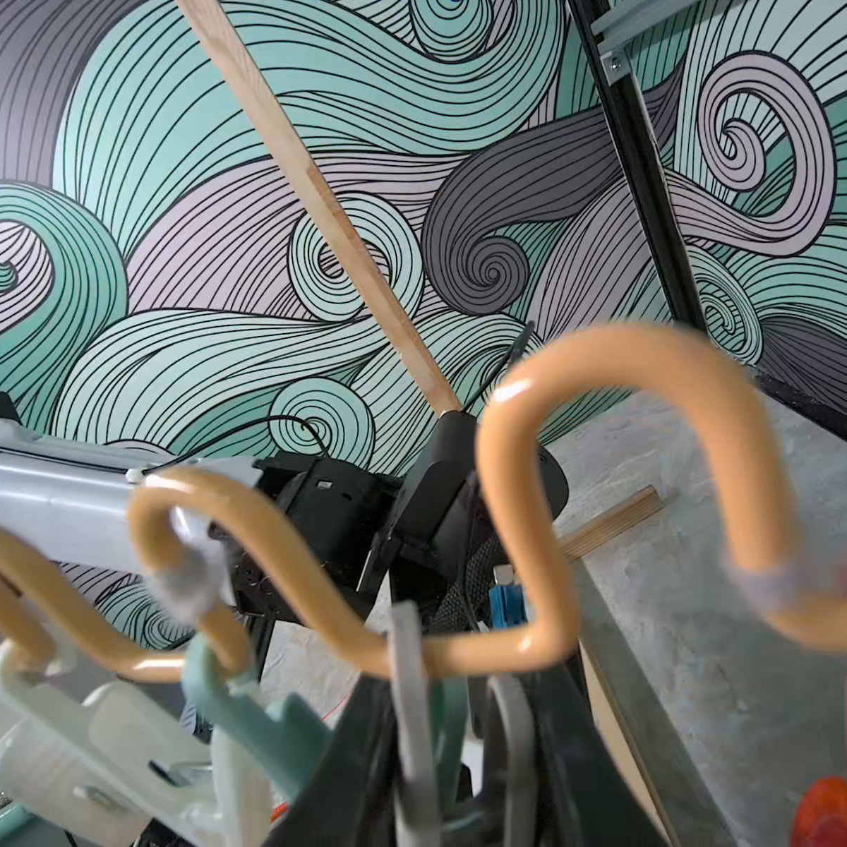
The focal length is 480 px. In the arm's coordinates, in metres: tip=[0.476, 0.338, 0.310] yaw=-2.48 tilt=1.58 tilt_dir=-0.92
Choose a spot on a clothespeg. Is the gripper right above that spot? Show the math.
Clothespeg: at (412, 705)
Where the gripper would land: (459, 689)
Gap right in the image ≈ 0.004 m
Gap up in the image ≈ -0.018 m
Image right, in the arm's axes = (cos(yaw), sin(yaw)) = (cos(-2.48), sin(-2.48)) = (-0.789, -0.614)
Image up, in the arm's axes = (-sin(yaw), cos(yaw)) = (0.614, -0.789)
Move = gap right × image right + gap up × image up = 0.004 × (-0.789, -0.614) + (-0.018) × (0.614, -0.789) = (-0.014, 0.012) m
Goal = tip + move = (0.476, 0.338) + (-0.014, 0.012) = (0.462, 0.350) m
Distance to move = √((-0.014)² + 0.012²) = 0.018 m
Lined up (within 0.02 m)? 0.018 < 0.02, so yes
